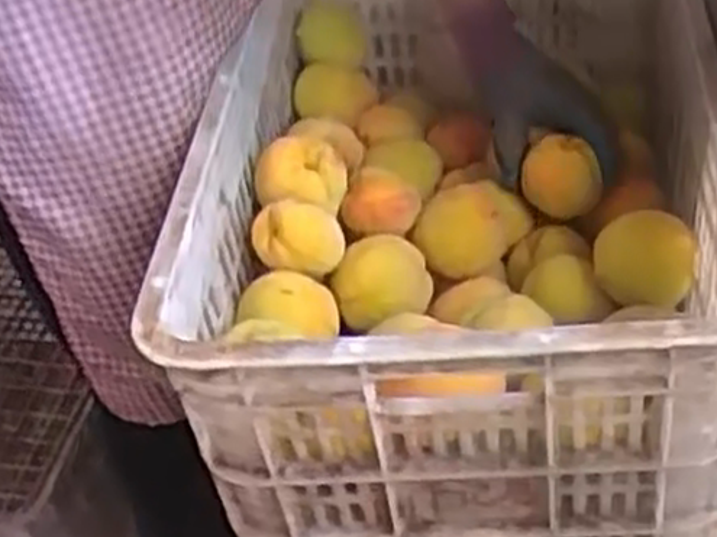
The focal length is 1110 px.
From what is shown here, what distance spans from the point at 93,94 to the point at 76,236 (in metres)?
0.11

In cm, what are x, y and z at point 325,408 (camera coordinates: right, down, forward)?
(-1.8, 8.0, 64.1)

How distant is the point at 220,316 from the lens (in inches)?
28.86

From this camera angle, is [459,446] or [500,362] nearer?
[500,362]

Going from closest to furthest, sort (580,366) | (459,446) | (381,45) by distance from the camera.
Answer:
(580,366), (459,446), (381,45)

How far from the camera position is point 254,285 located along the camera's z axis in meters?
0.76

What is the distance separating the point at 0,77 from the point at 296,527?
0.35 m

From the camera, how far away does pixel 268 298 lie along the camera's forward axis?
754 millimetres

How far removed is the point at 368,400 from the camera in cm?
61.8

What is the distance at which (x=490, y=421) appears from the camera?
2.103 ft

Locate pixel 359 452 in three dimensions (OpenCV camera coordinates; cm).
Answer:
(0.2, 11.2, 67.9)

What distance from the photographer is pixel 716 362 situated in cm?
58.3

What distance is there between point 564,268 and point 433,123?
0.846 feet

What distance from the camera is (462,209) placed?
804mm

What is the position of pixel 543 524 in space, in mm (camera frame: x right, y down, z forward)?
(120, 166, 712)

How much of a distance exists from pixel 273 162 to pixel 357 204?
0.07 metres

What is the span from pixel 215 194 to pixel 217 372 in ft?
0.56

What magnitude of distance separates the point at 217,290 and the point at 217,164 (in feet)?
0.30

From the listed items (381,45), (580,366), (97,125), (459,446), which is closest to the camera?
(580,366)

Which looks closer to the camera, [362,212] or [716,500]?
[716,500]

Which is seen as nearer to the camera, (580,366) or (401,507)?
(580,366)

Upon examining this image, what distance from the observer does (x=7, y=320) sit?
5.737 feet

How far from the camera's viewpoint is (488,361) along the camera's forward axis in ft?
1.93
